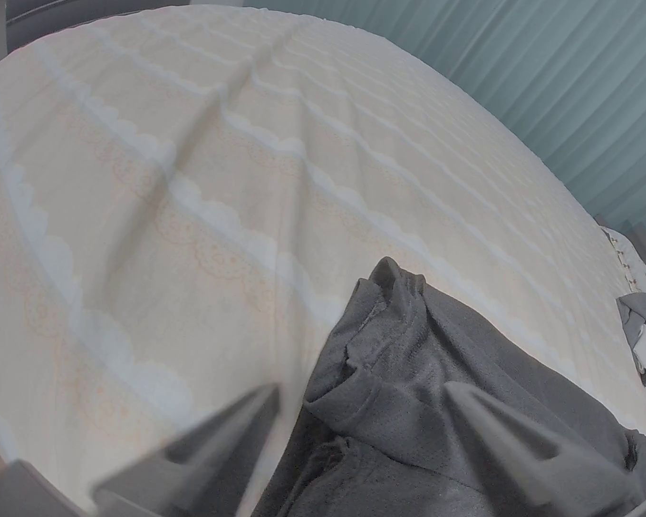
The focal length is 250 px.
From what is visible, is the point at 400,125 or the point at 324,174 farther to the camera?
the point at 400,125

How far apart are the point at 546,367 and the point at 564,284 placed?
18.1cm

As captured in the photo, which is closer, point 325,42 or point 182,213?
point 182,213

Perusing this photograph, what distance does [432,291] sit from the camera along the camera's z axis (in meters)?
0.145

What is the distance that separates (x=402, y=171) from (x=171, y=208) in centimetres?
18.7

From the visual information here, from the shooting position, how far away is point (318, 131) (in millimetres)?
200

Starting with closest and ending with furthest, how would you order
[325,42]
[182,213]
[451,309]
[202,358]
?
[202,358] → [182,213] → [451,309] → [325,42]

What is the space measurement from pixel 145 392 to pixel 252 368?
4.3cm

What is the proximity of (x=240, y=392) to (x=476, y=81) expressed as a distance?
1.634m

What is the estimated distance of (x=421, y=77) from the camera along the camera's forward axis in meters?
0.558

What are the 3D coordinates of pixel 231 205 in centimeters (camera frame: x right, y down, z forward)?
(-5.0, -2.8, 13.1)

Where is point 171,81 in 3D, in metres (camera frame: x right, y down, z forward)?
(-0.141, -0.158, 0.179)

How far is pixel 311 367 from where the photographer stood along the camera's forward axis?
0.102 metres

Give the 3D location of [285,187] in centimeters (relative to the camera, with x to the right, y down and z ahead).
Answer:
(-2.3, -4.3, 14.9)

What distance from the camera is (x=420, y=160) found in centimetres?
24.3

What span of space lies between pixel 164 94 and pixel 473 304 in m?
0.292

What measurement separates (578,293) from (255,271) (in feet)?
1.413

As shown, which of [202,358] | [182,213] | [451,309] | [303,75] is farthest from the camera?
[303,75]

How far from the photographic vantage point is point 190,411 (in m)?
0.077

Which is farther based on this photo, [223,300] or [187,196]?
[187,196]

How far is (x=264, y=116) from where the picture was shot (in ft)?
0.611

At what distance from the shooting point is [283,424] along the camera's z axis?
3.46 inches

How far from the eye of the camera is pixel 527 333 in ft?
0.528
